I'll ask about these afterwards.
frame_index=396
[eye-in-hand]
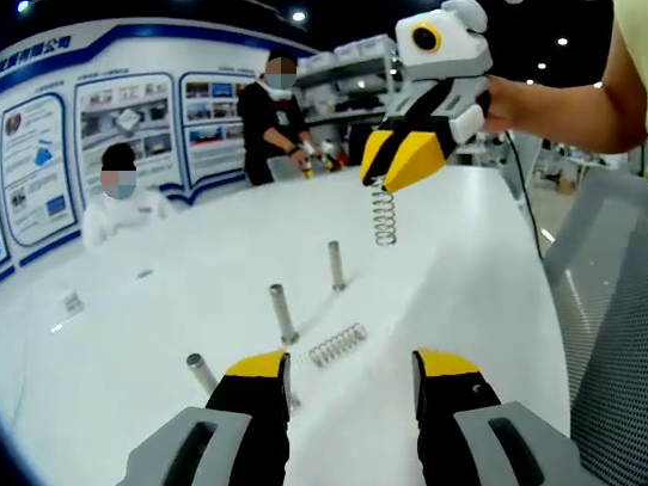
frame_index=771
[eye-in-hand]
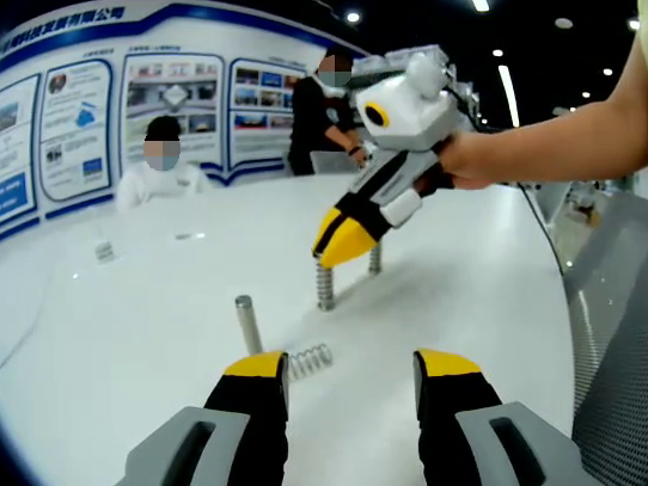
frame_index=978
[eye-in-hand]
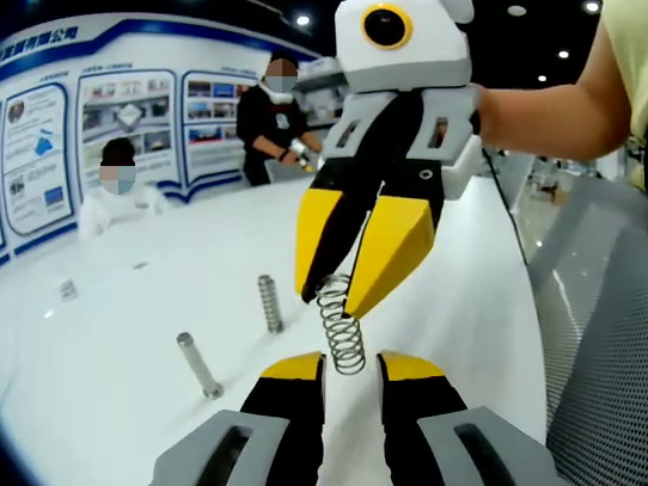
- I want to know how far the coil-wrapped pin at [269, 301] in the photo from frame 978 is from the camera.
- 0.22 m.
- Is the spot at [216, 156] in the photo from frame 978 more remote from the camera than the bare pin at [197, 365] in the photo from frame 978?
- Yes.
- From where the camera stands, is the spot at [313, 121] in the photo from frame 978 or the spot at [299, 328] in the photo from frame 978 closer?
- The spot at [299, 328] in the photo from frame 978.
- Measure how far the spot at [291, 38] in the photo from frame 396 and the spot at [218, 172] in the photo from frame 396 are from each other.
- 2.10 m.
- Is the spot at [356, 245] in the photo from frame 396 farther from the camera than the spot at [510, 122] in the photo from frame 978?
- Yes.
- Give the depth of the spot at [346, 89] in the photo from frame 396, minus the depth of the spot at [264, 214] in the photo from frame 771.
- 2.56 m.
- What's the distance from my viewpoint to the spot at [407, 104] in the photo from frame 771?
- 0.17 m.
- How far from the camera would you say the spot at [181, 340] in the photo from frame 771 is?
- 0.19 m.
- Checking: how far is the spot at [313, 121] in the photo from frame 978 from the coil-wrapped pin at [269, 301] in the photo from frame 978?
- 2.57 m.
